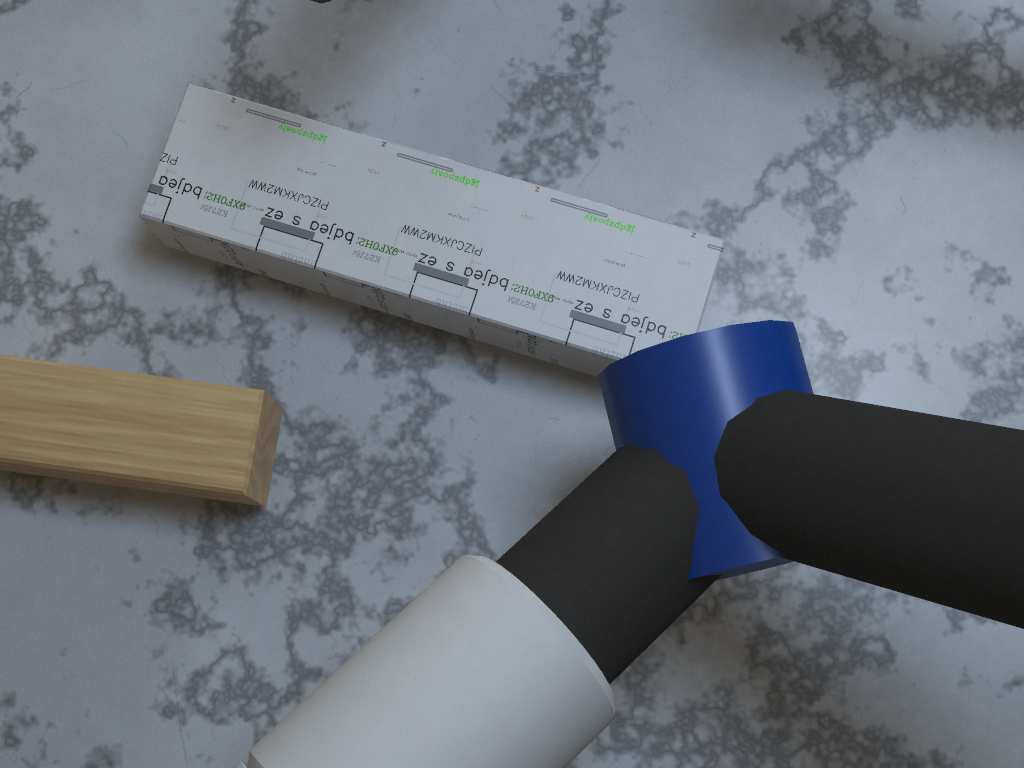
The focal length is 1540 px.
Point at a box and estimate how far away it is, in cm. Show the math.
Location: (424, 235)
Opposite edges: (159, 161), (701, 320)
Size in the image = √((701 − 159)² + (320 − 161)²) = 565 px
Real size ≈ 18.3 cm
Depth = focal length × real size / size in the image = 1540 × 18.3 / 565 = 49.9 cm
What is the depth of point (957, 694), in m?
0.498
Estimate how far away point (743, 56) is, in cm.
54.2
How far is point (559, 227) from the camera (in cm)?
49.3
